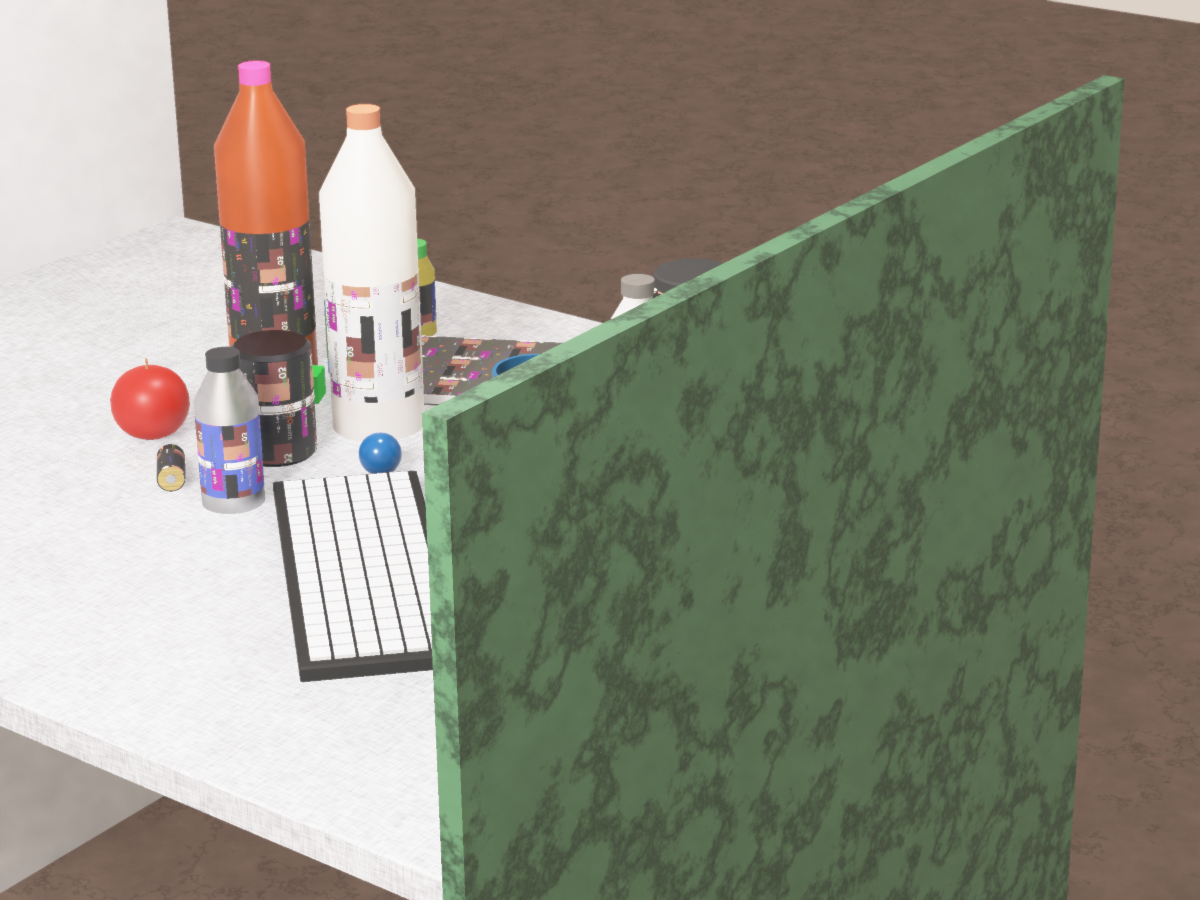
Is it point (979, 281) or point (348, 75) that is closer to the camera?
point (979, 281)

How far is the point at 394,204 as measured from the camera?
93.33 inches

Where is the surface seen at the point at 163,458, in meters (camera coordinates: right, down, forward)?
(-0.396, 0.008, 2.364)

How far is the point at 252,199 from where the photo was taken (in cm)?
252.1

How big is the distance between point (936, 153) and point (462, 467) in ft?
13.945

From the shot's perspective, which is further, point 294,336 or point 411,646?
point 294,336

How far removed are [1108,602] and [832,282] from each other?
191.6 cm

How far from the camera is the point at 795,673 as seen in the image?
6.733 feet

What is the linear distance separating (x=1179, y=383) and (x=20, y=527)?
8.831ft

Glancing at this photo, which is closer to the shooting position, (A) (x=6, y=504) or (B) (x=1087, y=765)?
(A) (x=6, y=504)

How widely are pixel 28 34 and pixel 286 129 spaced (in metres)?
0.464

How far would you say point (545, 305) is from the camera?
16.087 ft

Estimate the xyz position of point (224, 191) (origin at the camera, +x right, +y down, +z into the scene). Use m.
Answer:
(-0.365, -0.251, 2.533)

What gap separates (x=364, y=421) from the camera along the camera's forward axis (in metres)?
2.447

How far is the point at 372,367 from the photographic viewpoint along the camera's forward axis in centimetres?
242.4

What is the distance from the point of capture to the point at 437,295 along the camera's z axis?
2817 mm

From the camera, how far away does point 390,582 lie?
215.2 cm
